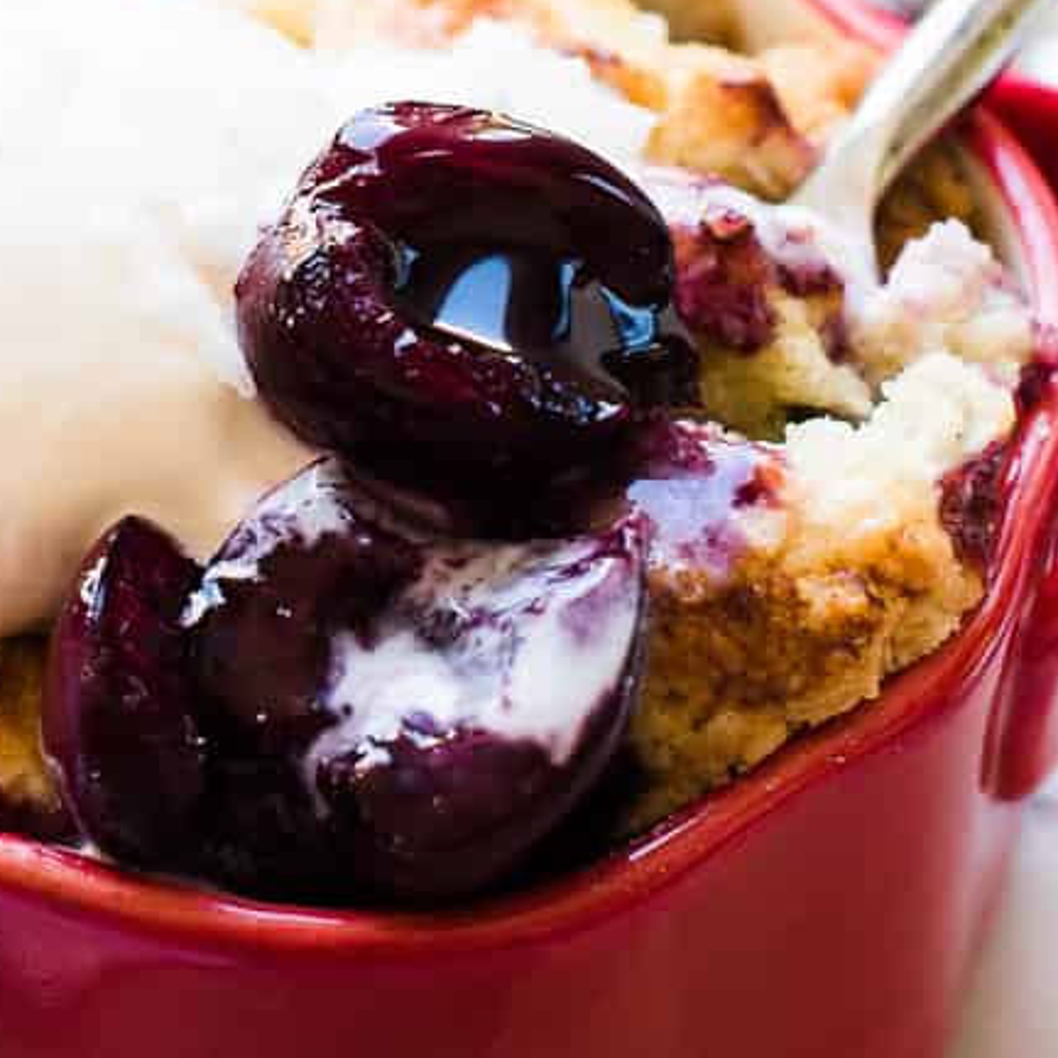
<question>What would you say the width of the dark red cherry at (402, 694) is? I need it in inches.</question>
<answer>1.1 inches</answer>
<question>distance camera the scalloped red baking dish at (155, 1010)
I need it in inches.</question>
<answer>19.3 inches</answer>
<question>What's the distance to the dark red cherry at (402, 694) from the camera position? I need it in inches.</question>
<answer>18.8 inches</answer>
